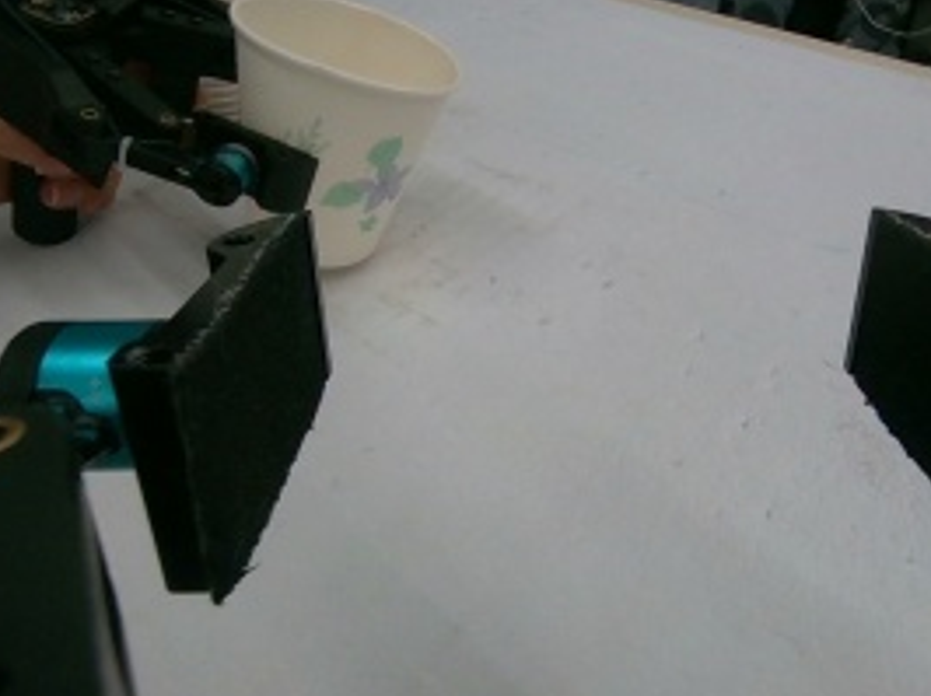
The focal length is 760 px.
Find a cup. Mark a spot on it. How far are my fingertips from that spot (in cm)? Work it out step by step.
Where the fingertips would meet: at (587, 344), depth ≈ 11.2 cm
Cup: at (351, 78), depth ≈ 23.9 cm
Ahead = object depth − fingertip depth = 23.9 − 11.2 = 12.7 cm
Right of the fingertips ≈ -6.4 cm
Down from the fingertips ≈ -7.6 cm
Straight-line distance = √(ahead² + right² + down²) = √(12.7² + (-6.4)² + (-7.6)²) = 16.1 cm
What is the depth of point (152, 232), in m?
0.326
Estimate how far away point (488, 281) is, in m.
0.296
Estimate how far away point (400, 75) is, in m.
0.295
